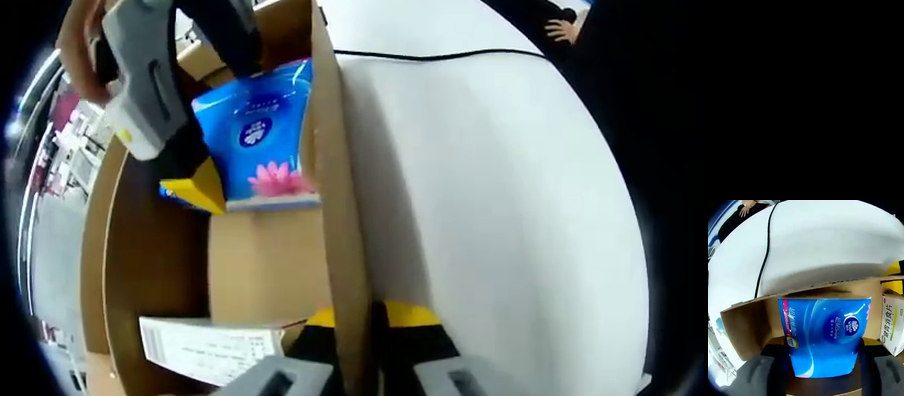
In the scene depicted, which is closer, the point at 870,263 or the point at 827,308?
the point at 827,308

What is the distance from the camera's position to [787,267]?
0.451ft

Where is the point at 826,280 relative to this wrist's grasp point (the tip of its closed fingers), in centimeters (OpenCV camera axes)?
(0.0, -8.6, 0.9)

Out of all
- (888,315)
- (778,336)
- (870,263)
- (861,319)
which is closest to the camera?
(861,319)

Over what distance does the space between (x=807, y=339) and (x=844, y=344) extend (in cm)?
4.0

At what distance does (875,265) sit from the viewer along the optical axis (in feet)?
0.382

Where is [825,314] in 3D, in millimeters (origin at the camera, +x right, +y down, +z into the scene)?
(18, 15, 75)

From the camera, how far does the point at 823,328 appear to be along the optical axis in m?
0.076

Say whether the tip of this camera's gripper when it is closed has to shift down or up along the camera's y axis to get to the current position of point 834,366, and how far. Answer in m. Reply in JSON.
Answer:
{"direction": "down", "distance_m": 0.030}

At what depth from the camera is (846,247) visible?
12.0 centimetres

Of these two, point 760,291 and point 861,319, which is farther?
point 760,291

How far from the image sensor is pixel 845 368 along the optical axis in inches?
3.07

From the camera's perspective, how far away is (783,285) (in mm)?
142

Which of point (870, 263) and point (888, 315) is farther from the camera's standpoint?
point (870, 263)

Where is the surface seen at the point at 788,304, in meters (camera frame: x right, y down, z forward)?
(-0.017, 0.006, 0.080)

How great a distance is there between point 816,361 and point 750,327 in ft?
0.333

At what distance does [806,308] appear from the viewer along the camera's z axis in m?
0.077

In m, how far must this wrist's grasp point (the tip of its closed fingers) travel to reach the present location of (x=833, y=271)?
0.102

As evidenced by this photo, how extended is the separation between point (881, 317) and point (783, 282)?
0.201 meters

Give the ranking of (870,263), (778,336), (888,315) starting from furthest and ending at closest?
1. (778,336)
2. (870,263)
3. (888,315)

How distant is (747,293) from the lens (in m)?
0.154

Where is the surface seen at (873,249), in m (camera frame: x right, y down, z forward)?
(0.129, -0.100, 0.112)

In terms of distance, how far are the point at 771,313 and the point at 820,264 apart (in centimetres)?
12.1

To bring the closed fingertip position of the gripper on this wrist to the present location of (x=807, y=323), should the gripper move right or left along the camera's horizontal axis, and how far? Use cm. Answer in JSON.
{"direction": "left", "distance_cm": 3.0}

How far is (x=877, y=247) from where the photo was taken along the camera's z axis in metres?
0.109

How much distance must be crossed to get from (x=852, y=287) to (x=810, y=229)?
131 millimetres

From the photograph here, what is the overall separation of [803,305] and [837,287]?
70mm
